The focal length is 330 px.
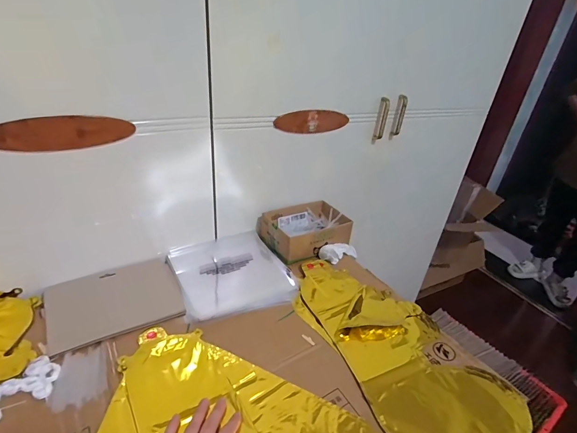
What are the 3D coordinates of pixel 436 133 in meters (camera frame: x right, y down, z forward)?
(0.542, -0.303, 1.193)

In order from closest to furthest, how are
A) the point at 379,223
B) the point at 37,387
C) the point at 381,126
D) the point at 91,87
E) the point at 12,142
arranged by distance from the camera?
the point at 37,387 < the point at 12,142 < the point at 91,87 < the point at 381,126 < the point at 379,223

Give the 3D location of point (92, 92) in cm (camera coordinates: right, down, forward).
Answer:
(-36.2, -23.0, 64.9)

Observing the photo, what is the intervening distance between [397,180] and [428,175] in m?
0.122

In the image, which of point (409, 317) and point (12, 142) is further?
point (409, 317)

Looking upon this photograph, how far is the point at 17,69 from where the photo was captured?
590mm

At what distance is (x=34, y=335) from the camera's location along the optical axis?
524mm

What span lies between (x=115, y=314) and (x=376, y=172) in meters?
1.122

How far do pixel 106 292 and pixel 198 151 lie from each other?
0.312 m

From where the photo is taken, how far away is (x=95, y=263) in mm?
653

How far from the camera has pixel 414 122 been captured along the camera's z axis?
122.4 cm

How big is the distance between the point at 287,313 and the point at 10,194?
48.9cm

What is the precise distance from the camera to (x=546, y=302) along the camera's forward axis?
2.172 meters

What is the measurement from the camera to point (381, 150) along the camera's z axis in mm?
1330

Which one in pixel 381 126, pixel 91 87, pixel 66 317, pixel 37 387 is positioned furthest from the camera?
pixel 381 126

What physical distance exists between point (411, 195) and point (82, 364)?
4.087 ft

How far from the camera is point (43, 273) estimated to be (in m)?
0.600

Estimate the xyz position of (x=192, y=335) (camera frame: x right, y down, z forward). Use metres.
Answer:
(-0.155, 0.193, 0.537)

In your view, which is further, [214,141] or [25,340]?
[214,141]

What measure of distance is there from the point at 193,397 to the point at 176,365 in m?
0.061

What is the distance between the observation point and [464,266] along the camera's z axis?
74.23 inches

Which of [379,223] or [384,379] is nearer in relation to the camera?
[384,379]

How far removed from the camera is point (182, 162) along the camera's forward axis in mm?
682
